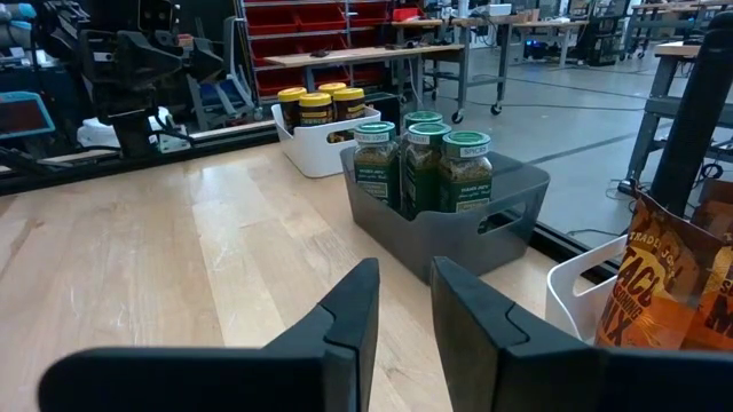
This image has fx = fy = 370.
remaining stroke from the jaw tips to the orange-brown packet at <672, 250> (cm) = 6.8
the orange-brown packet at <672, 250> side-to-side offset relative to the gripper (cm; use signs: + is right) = 14.1
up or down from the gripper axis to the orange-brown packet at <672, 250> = down
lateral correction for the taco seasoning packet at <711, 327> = right
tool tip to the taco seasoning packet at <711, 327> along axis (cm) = 4.6
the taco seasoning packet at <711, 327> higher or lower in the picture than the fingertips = lower
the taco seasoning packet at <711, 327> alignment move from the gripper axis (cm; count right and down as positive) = (15.0, 5.7)
